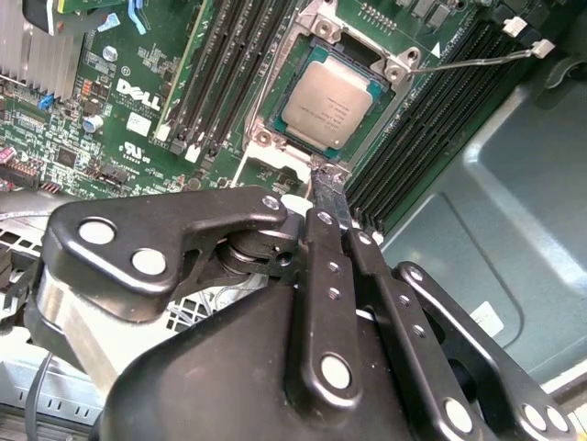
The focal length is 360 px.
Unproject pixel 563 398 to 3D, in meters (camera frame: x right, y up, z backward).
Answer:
(0.093, -0.062, -0.124)

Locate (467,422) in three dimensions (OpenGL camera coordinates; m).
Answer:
(0.032, -0.037, -0.066)

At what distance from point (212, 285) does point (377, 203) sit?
169mm

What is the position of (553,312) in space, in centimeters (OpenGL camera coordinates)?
(10.1, -3.7, -13.9)

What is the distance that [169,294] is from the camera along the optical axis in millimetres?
69

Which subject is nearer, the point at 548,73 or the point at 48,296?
the point at 48,296

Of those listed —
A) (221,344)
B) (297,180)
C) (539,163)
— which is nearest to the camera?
(221,344)

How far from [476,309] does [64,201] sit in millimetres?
285

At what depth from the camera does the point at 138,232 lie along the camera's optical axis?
75 millimetres

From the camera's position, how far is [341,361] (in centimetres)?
6.6

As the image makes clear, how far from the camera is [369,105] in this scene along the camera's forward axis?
209 mm

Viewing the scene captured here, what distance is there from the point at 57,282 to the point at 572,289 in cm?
16.8

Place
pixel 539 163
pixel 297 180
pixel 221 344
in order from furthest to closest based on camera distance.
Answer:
pixel 297 180 → pixel 539 163 → pixel 221 344

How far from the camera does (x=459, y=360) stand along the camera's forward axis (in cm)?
10.2

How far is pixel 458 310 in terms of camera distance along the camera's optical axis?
111mm

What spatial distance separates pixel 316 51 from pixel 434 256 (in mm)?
135

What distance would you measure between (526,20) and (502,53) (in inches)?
0.70

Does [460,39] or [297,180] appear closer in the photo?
[460,39]

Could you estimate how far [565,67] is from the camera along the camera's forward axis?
7.22 inches

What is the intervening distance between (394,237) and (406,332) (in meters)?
0.187

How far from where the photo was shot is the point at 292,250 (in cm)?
11.4

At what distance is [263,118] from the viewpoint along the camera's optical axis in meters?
0.219

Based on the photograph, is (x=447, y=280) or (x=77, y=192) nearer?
(x=447, y=280)
